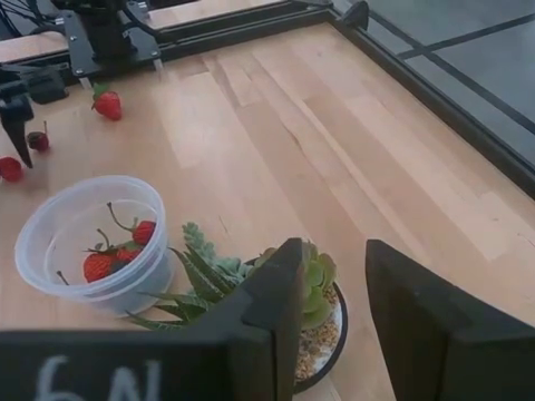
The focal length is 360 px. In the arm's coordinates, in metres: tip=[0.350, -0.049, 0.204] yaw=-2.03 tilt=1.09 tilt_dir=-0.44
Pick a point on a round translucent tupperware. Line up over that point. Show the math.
Round translucent tupperware: pixel (89, 238)
Where the gripper would land: below the image
Offset right in the image: about -0.209 m
Offset up in the image: about 0.127 m
Image right, in the arm's axes = (cos(yaw), sin(yaw)) = (cos(-2.03), sin(-2.03)) = (-0.443, -0.896)
Image up, in the arm's axes = (-sin(yaw), cos(yaw)) = (0.896, -0.443)
Move = offset right * image right + offset up * image up = -0.209 * (-0.443, -0.896) + 0.127 * (0.896, -0.443) = (0.206, 0.131) m
New position = tip + move = (0.350, -0.049) + (0.206, 0.131) = (0.556, 0.082) m
Length of the move = sqrt(0.206^2 + 0.131^2) = 0.244 m
Lined up to begin with (within 0.02 m)? 0.244 >= 0.02, so no
